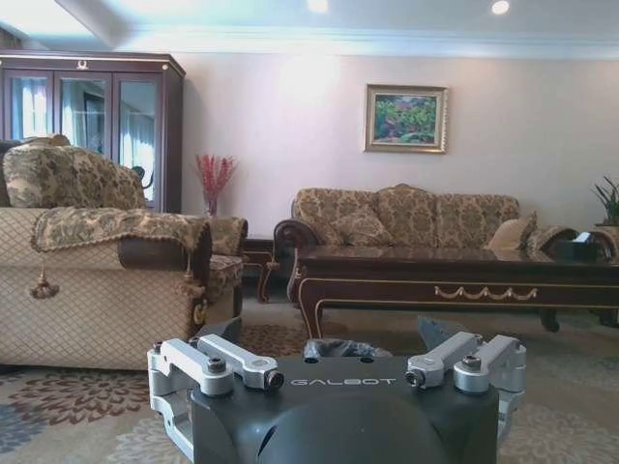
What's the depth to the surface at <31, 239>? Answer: approximately 1.30 metres
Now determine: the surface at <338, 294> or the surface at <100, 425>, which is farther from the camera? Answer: the surface at <338, 294>
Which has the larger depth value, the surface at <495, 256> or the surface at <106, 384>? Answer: the surface at <495, 256>
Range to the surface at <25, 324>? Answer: approximately 1.45 metres
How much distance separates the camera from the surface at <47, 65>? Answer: approximately 3.20 metres
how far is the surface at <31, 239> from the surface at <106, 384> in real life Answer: approximately 0.60 metres
